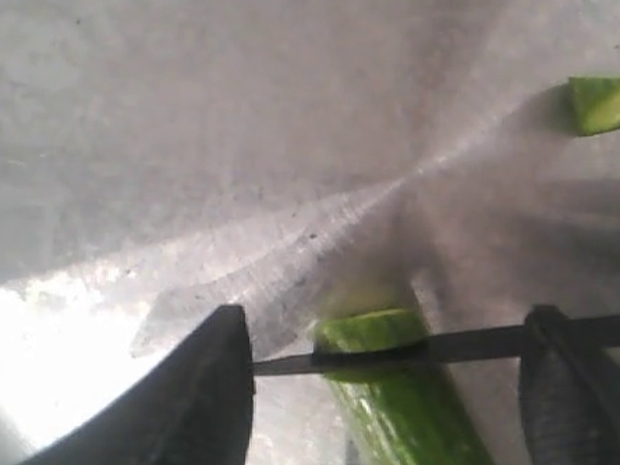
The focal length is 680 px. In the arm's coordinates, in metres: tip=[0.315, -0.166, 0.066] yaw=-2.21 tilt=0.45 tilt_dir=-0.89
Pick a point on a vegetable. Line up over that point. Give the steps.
Vegetable: pixel (404, 426)
Spot straight below the gripper: (369, 327)
Offset right in the picture ≈ 0.007 m
Offset up in the picture ≈ -0.019 m
Picture right, in the arm's axes = (cos(yaw), sin(yaw)) = (cos(-2.21), sin(-2.21)) = (-0.597, -0.803)
Picture up, in the arm's axes = (-sin(yaw), cos(yaw)) = (0.803, -0.597)
Move = offset right · picture right + offset up · picture up = 0.007 · (-0.597, -0.803) + (-0.019) · (0.803, -0.597) = (-0.019, 0.006) m
Goal = tip + move = (0.315, -0.166) + (-0.019, 0.006) = (0.296, -0.160) m
Length of the move = √((-0.019)² + 0.006²) = 0.01992 m
Lined up already (within 0.02 m)? 0.01992 < 0.02, so yes
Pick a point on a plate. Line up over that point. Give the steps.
Plate: pixel (215, 80)
Spot straight below the gripper: (369, 327)
Offset right in the picture ≈ -0.036 m
Offset up in the picture ≈ 0.057 m
Picture right, in the arm's axes = (cos(yaw), sin(yaw)) = (cos(-2.21), sin(-2.21)) = (-0.597, -0.803)
Picture up, in the arm's axes = (-sin(yaw), cos(yaw)) = (0.803, -0.597)
Move = offset right · picture right + offset up · picture up = -0.036 · (-0.597, -0.803) + 0.057 · (0.803, -0.597) = (0.067, -0.005) m
Goal = tip + move = (0.315, -0.166) + (0.067, -0.005) = (0.382, -0.171) m
Length of the move = √(0.067² + (-0.005)²) = 0.067 m
Lined up already (within 0.02 m)? 0.067 ≥ 0.02, so no
